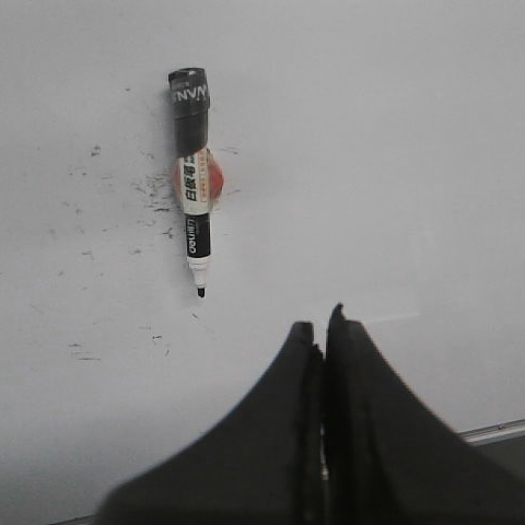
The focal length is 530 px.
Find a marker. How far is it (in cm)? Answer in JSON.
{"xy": [187, 82], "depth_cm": 28.2}
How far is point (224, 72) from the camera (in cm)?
31.0
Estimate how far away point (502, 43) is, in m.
0.333
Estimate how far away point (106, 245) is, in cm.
33.6
